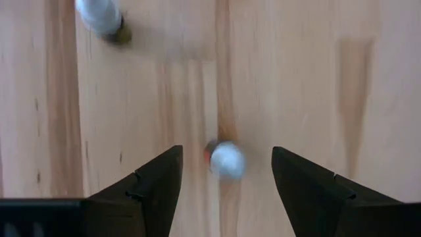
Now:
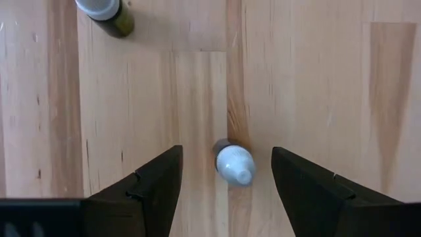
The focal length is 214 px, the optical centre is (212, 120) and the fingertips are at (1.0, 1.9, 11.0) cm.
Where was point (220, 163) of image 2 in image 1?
[213, 162]
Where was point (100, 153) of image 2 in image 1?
[99, 155]
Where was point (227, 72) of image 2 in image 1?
[217, 79]
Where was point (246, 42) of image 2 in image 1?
[233, 52]
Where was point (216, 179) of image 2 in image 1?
[207, 177]
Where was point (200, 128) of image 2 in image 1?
[194, 130]
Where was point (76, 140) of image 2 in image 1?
[76, 143]
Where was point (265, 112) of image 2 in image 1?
[251, 115]
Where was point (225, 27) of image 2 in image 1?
[214, 39]
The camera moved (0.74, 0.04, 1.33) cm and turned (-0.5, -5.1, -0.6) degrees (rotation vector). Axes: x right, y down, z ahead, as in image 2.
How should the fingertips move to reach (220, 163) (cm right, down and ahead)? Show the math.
Same point in image 1: (213, 162)
Lens distortion: small
With the camera's turn undone = (213, 162) rotated by (0.5, 5.1, 0.6) degrees = (232, 160)
Parallax in x = 232 - 220 = 12 px
Pixels from centre = 232 - 212 = 20 px
Depth = (focal length * move right - pixels from centre * move ahead) / parallax = (214 * 0.74 - 20 * 1.33) / 12 = (158.36 - 26.6) / 12 = 131.76 / 12 = 11.0 cm
Right of the camera = (x - centre x) * depth / focal length = (220 - 212) * 11.0 / 214 = 0.4 cm
Down from the camera = (y - centre y) * depth / focal length = (163 - 120) * 11.0 / 214 = 2.2 cm
Offset = (right, down, depth) - fingertips = (0.4, 2.2, 11.0) - (1.0, 1.9, 11.0) = (-0.6, 0.3, 0.0) cm
Between the fingers? yes
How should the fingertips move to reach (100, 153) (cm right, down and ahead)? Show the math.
Same point in image 1: (99, 155)
Lens distortion: small
With the camera's turn undone = (99, 155) rotated by (0.5, 5.1, 0.6) degrees = (122, 151)
Parallax in x = 122 - 100 = 22 px
Pixels from centre = 122 - 212 = -90 px
Depth = (focal length * move right - pixels from centre * move ahead) / parallax = (214 * 0.74 - (-90) * 1.33) / 22 = (158.36 - (-119.7)) / 22 = 278.06 / 22 = 12.6 cm
Right of the camera = (x - centre x) * depth / focal length = (100 - 212) * 12.6 / 214 = -6.6 cm
Down from the camera = (y - centre y) * depth / focal length = (153 - 120) * 12.6 / 214 = 1.9 cm
Offset = (right, down, depth) - fingertips = (-6.6, 1.9, 12.6) - (1.0, 1.9, 11.0) = (-7.6, 0.0, 1.6) cm
Between the fingers? no
